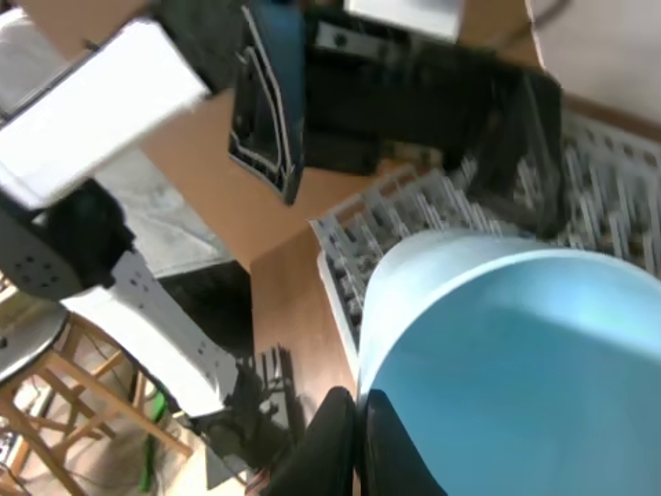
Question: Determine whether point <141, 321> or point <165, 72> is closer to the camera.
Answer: Point <165, 72>

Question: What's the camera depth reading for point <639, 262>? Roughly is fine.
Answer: Around 522 mm

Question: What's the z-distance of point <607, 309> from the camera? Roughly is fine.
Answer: Around 114 mm

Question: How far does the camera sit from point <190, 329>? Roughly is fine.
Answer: Around 482 mm

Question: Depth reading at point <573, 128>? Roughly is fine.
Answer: Around 696 mm

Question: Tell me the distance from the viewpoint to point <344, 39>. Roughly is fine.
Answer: Around 189 mm

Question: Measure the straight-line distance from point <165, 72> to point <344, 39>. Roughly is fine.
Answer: Around 141 mm

